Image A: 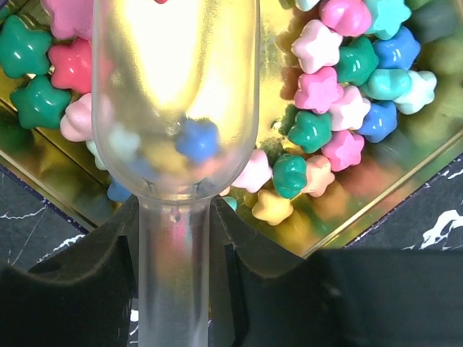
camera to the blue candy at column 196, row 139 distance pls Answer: 4.7 in
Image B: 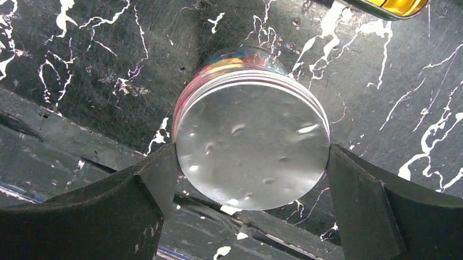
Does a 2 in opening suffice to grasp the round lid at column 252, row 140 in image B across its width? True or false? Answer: False
